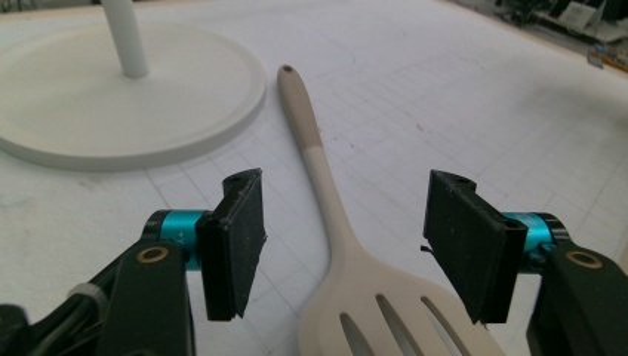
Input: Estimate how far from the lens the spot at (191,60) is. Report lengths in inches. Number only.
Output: 11
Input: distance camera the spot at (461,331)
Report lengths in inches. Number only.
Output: 6
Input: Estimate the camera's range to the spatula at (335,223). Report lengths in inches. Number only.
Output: 8
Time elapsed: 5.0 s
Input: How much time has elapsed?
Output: 5.0 seconds
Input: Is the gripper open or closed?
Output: The gripper is open, with a wide gap between its jaws.
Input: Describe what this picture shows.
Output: A beige slotted spatula lies on a white surface marked with faint grid lines, between two black gripper jaws, with a round white base and post behind it on the left.
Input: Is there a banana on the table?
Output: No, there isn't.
